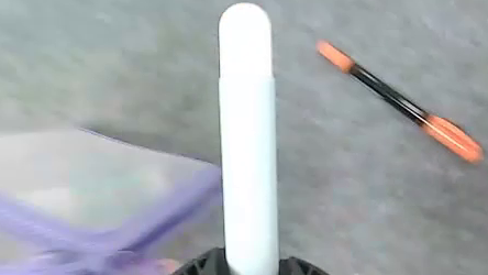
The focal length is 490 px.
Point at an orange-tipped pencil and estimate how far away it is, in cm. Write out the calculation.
Location: (396, 100)
Edge pixels: (317, 47), (482, 157)
Apparent size = √((482 - 317)² + (157 - 47)²) = 198 px
Real size ≈ 14.6 cm
Depth = focal length × real size / apparent size = 490 × 14.6 / 198 = 36.1 cm
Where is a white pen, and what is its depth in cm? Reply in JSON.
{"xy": [247, 144], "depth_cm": 12.0}
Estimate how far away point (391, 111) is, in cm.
36.0
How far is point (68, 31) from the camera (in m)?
0.397
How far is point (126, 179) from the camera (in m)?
0.360
